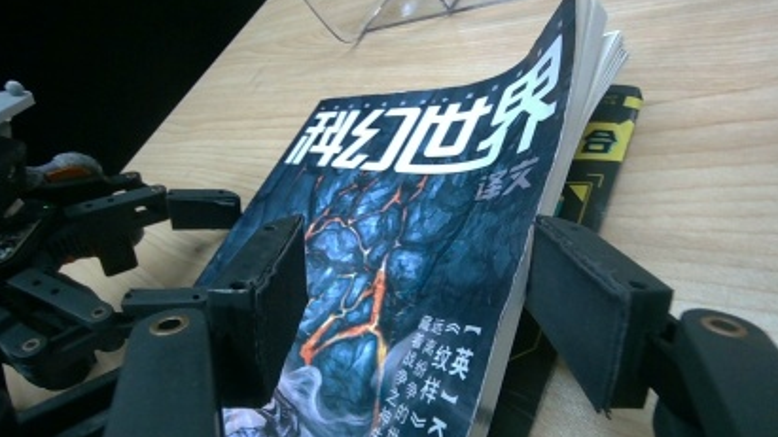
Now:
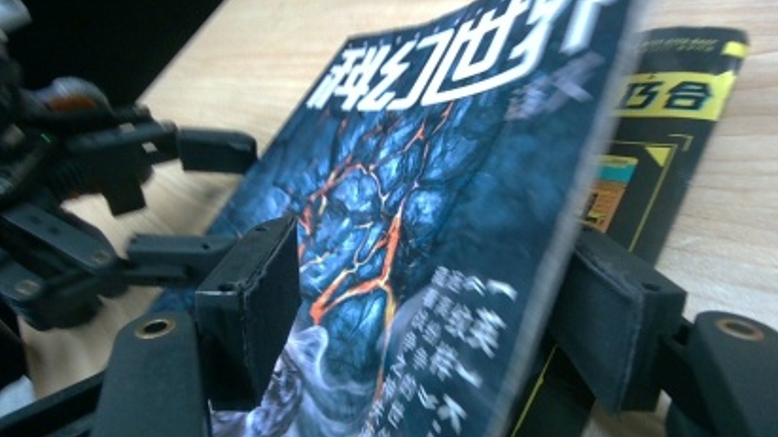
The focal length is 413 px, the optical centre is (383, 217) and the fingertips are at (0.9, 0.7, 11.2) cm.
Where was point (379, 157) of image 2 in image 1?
[357, 213]
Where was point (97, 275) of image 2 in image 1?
[94, 329]
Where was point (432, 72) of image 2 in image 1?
[403, 144]
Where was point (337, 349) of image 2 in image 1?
[332, 386]
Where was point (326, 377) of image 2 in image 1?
[323, 411]
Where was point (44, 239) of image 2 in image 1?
[45, 300]
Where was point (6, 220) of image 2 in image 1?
[10, 285]
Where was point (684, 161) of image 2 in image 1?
[599, 196]
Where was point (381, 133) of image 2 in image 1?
[357, 191]
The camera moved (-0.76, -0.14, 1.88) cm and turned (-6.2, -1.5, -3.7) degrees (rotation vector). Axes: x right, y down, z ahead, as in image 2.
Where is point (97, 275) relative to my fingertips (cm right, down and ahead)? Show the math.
Same point in image 1: (94, 329)
Lens distortion: small
Corrected for the turn = (94, 329) rotated by (6.2, 1.5, 3.7) degrees = (111, 263)
Disparity in x = 111 - 97 = 14 px
Pixels from centre = 111 - 383 = -272 px
Depth = (focal length · move right - pixels from centre · move ahead) / disparity = (413 · (-0.76) - (-272) · 1.88) / 14 = (-313.88 - (-511.36)) / 14 = 197.48 / 14 = 14.1 cm
Right of the camera = (x - centre x) · depth / focal length = (97 - 383) · 14.1 / 413 = -9.8 cm
Down from the camera = (y - centre y) · depth / focal length = (275 - 217) · 14.1 / 413 = 2.0 cm
From the fingertips = (right, down, depth) - fingertips = (-9.8, 2.0, 14.1) - (0.9, 0.7, 11.2) = (-10.7, 1.3, 2.9) cm
If I closed now, would that point be between the fingertips? no
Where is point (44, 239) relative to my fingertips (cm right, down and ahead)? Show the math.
Same point in image 1: (45, 300)
Lens distortion: small
Corrected for the turn = (45, 300) rotated by (6.2, 1.5, 3.7) degrees = (64, 232)
Disparity in x = 64 - 44 = 20 px
Pixels from centre = 64 - 383 = -319 px
Depth = (focal length · move right - pixels from centre · move ahead) / disparity = (413 · (-0.76) - (-319) · 1.88) / 20 = (-313.88 - (-599.72)) / 20 = 285.84 / 20 = 14.3 cm
Right of the camera ≈ -11.9 cm
Down from the camera ≈ 0.8 cm
From the fingertips = (right, down, depth) - fingertips = (-11.9, 0.8, 14.3) - (0.9, 0.7, 11.2) = (-12.8, 0.1, 3.1) cm
If I closed now, would that point be between the fingertips? no
